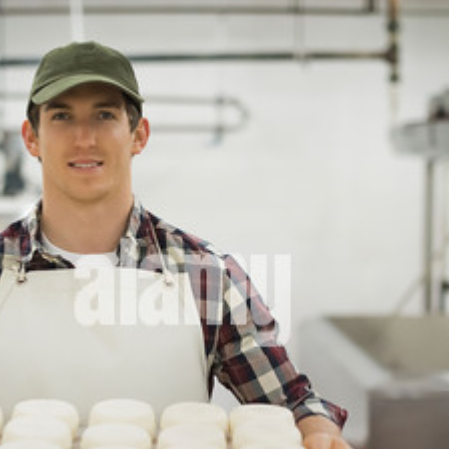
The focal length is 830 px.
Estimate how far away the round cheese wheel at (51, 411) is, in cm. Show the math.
Opposite edges: (14, 405), (80, 424)
True size ~ 10.9 cm
Apparent size = sqrt((80 - 14)**2 + (424 - 405)**2) = 69 px
Depth = focal length * true size / apparent size = 830 * 10.9 / 69 = 131.1 cm
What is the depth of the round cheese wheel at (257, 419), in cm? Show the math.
Opposite edges: (228, 423), (292, 415)
True size ~ 10.3 cm
Apparent size = sqrt((292 - 228)**2 + (423 - 415)**2) = 64 px
Depth = focal length * true size / apparent size = 830 * 10.3 / 64 = 133.6 cm
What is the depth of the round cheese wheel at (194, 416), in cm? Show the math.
Opposite edges: (161, 415), (228, 419)
True size ~ 10.7 cm
Apparent size = sqrt((228 - 161)**2 + (419 - 415)**2) = 67 px
Depth = focal length * true size / apparent size = 830 * 10.7 / 67 = 132.6 cm
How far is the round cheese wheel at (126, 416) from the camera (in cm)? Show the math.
Opposite edges: (90, 409), (156, 420)
True size ~ 10.6 cm
Apparent size = sqrt((156 - 90)**2 + (420 - 409)**2) = 67 px
Depth = focal length * true size / apparent size = 830 * 10.6 / 67 = 131.3 cm
